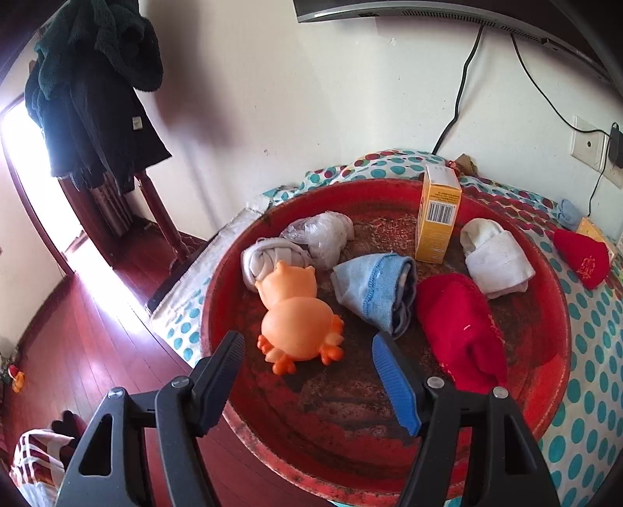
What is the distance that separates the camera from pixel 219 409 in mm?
71

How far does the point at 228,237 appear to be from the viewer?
1.897ft

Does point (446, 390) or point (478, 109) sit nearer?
point (446, 390)

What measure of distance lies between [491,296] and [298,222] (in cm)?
19.5

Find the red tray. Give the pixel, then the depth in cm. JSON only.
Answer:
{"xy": [389, 449], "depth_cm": 11.4}

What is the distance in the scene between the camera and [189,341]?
36.9cm

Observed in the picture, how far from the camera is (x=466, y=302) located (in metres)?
0.123

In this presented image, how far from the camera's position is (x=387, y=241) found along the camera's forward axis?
25.3 centimetres

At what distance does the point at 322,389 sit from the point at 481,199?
1.174 ft

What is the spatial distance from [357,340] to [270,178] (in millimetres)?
621

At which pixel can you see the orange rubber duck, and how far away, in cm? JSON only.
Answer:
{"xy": [298, 312], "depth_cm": 15.4}

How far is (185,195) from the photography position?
3.409ft

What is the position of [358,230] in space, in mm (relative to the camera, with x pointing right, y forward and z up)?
(59, 275, 45)

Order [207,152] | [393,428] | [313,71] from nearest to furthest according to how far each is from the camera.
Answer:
[393,428], [313,71], [207,152]

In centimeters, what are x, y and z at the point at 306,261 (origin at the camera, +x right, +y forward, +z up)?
(-0.1, 21.6, 0.7)

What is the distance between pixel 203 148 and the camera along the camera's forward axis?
74.1cm

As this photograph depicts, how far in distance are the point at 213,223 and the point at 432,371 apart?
110.5 centimetres

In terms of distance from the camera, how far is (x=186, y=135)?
737 mm

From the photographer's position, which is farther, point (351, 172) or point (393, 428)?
point (351, 172)
